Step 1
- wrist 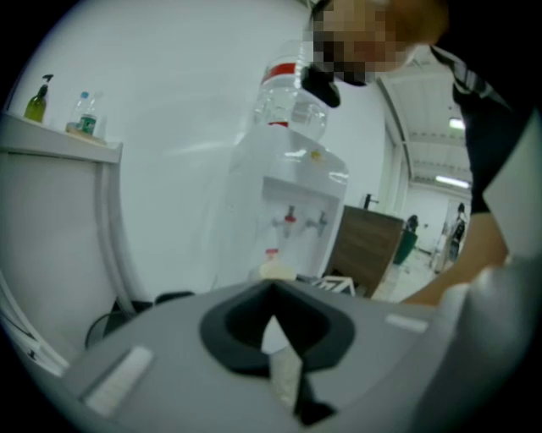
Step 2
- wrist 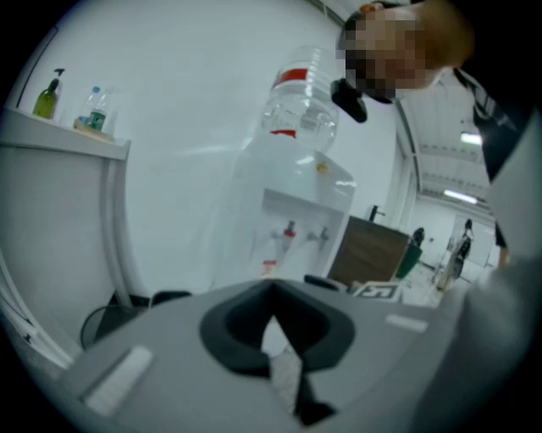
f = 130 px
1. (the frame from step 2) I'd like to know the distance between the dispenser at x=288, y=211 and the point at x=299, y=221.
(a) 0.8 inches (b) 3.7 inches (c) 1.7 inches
(c) 1.7 inches
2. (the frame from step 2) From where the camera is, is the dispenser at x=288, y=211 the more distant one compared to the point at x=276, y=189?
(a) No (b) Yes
(b) Yes
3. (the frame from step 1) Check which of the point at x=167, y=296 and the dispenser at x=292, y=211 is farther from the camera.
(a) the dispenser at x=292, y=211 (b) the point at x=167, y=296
(b) the point at x=167, y=296
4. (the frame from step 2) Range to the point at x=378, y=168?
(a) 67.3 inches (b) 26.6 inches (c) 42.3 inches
(c) 42.3 inches
